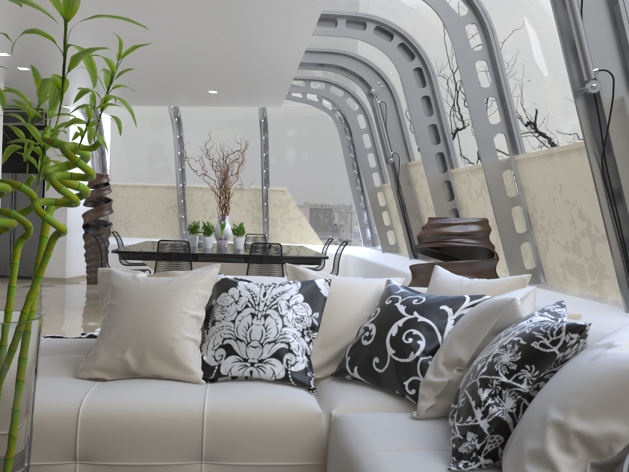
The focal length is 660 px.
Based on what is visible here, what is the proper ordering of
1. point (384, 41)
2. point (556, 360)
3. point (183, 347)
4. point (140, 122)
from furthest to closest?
point (140, 122), point (384, 41), point (183, 347), point (556, 360)

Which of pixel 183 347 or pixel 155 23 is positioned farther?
pixel 155 23

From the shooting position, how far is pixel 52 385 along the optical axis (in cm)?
262

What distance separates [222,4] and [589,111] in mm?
3026

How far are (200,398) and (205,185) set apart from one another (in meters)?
9.65

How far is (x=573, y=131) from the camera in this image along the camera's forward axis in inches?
174

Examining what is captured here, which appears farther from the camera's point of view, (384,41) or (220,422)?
(384,41)

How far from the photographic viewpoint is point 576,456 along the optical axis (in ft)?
4.92

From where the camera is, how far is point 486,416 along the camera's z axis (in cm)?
192

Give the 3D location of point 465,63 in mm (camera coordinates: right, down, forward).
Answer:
(1178, -1349, 5204)

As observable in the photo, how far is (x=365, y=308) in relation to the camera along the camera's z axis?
309 centimetres

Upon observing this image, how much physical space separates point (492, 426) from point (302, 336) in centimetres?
116

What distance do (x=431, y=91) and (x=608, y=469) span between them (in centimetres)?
565

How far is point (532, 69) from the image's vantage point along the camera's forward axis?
4721mm

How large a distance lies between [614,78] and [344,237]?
27.8 ft

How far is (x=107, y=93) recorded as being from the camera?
1387 mm

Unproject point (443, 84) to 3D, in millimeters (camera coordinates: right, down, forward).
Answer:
(1260, -1488, 6499)

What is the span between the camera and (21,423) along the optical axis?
145 cm

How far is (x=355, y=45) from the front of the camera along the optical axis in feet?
25.2

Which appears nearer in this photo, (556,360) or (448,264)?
(556,360)

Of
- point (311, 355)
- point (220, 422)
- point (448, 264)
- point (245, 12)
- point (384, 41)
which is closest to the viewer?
point (220, 422)

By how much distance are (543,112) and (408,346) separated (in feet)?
9.00

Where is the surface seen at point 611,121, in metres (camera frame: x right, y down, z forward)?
(1.61, -0.62, 3.64)
